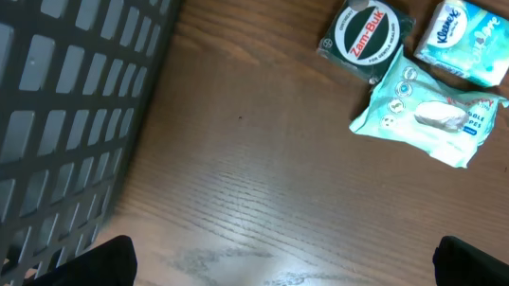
Operator: Camera-to-pale green pouch range?
Robot: 272 millimeters.
Operator: Report the green-and-white tissue pack seen at (472, 40)'s offset above or below the gripper's aim line in the gripper's own frame.
Robot: 40 millimeters up.
Operator: Tool tip moves 290 millimeters along its heading. Still short of the green-and-white tissue pack seen at (472, 40) afterwards? True or false?
Robot: False.
Operator: Sideways, where's the green-and-white tissue pack seen at (472, 40) compared to the fingertips?
Robot: 162 millimeters right.
Operator: Align with the pale green pouch: left or right?
Robot: Right.
